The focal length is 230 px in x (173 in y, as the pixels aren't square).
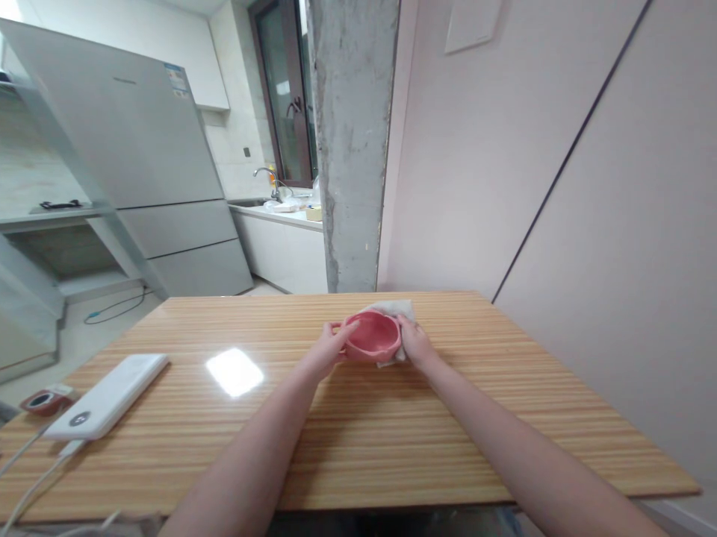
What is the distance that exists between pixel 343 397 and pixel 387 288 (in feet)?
1.944

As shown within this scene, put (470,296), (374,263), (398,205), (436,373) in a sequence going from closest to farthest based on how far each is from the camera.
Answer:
(436,373)
(470,296)
(398,205)
(374,263)

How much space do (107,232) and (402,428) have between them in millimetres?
2160

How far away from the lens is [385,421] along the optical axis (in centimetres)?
32.8

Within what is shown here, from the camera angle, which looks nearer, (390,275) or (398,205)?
(398,205)

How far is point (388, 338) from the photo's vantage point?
429mm

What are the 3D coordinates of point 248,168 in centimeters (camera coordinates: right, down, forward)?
(-100.9, -121.4, 202.8)

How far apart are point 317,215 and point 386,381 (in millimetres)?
956

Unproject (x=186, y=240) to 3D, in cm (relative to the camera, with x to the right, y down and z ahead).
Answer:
(-102.6, -22.6, 131.2)

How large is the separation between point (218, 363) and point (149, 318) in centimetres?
24.3

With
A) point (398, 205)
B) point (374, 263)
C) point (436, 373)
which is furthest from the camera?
point (374, 263)

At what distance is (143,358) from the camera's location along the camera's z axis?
39.2 centimetres

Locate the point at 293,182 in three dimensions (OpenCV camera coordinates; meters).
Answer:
(-0.559, -0.979, 1.944)

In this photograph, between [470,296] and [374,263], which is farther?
[374,263]

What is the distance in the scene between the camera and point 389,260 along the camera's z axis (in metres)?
0.844

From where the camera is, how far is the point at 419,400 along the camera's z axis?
36.1 cm

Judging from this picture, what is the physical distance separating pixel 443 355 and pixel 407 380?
0.329ft

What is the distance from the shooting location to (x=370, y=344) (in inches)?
16.78

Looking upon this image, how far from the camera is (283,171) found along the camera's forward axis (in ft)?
6.471

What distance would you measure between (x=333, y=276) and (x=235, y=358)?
0.598 meters

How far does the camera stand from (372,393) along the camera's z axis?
36.6cm

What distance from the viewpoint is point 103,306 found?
1.723 m

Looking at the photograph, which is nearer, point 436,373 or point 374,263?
point 436,373
